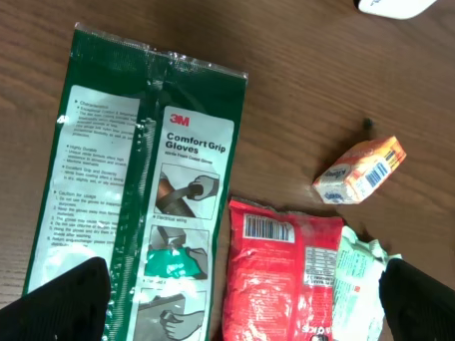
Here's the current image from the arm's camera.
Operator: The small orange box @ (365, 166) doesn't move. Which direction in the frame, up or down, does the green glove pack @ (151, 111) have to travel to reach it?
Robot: down
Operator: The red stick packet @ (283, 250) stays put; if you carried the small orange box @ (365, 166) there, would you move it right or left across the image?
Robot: left
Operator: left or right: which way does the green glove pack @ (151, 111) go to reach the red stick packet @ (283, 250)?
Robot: right
